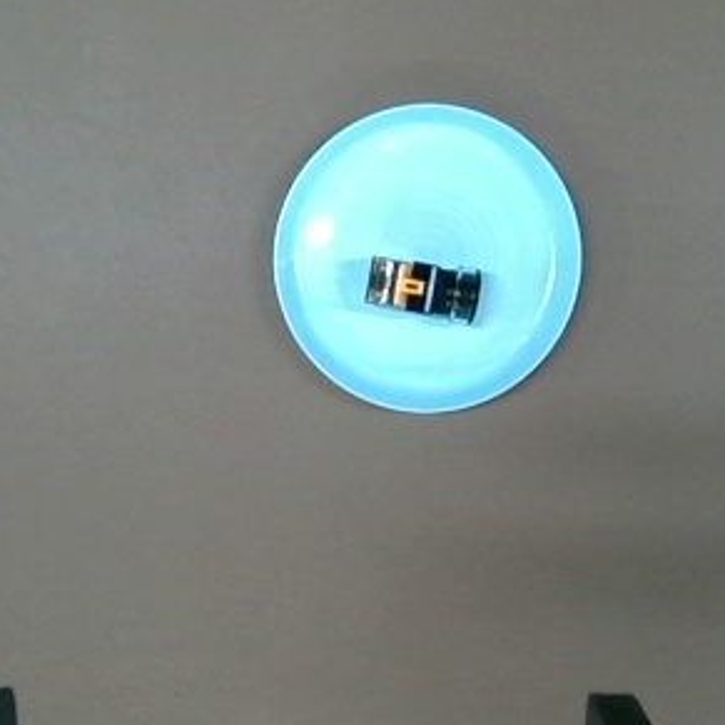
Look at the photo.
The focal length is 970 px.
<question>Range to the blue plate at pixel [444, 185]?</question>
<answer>It's roughly 59.1 centimeters from the lens.</answer>
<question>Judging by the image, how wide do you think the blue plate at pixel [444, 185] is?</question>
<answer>That'd be about 18.5 centimeters.</answer>
